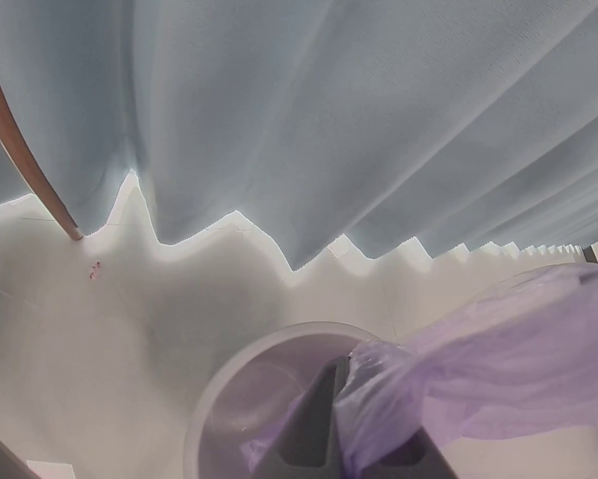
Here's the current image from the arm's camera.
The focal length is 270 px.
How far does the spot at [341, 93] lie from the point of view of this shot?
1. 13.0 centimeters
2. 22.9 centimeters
2
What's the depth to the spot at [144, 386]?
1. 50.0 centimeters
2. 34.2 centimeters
2
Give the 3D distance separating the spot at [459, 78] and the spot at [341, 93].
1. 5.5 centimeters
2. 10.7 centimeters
2
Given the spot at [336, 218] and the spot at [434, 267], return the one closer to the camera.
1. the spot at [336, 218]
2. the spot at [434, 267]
1
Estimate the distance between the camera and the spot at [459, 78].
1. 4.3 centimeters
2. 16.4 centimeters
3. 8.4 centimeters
2
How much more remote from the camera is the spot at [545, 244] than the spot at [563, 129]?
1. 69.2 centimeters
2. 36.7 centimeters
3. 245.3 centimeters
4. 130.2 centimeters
1
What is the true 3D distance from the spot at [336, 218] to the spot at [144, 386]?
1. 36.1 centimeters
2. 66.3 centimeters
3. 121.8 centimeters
1
